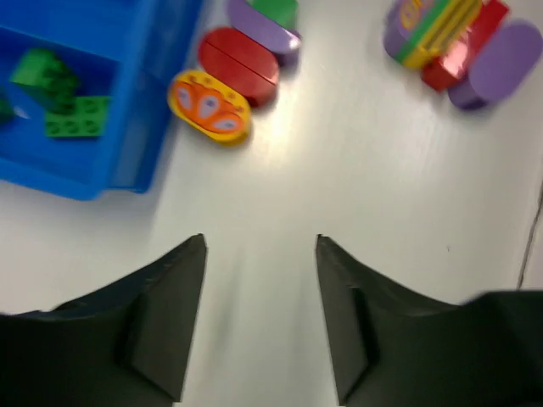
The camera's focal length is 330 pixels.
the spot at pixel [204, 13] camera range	271 millimetres
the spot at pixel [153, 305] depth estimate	88 millimetres
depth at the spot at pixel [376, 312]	67 millimetres
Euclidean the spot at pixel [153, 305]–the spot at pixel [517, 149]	300 millimetres
